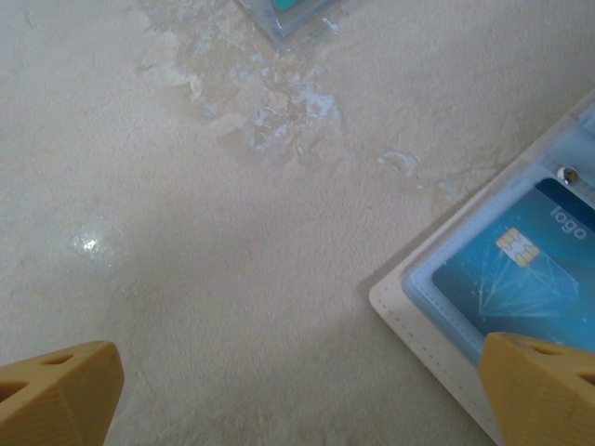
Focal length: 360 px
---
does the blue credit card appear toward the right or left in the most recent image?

right

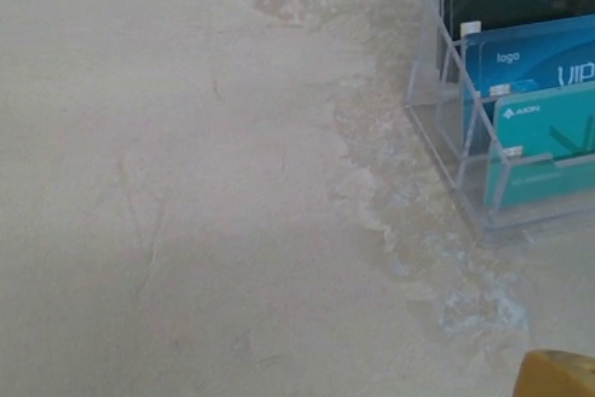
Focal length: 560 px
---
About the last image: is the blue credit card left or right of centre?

right

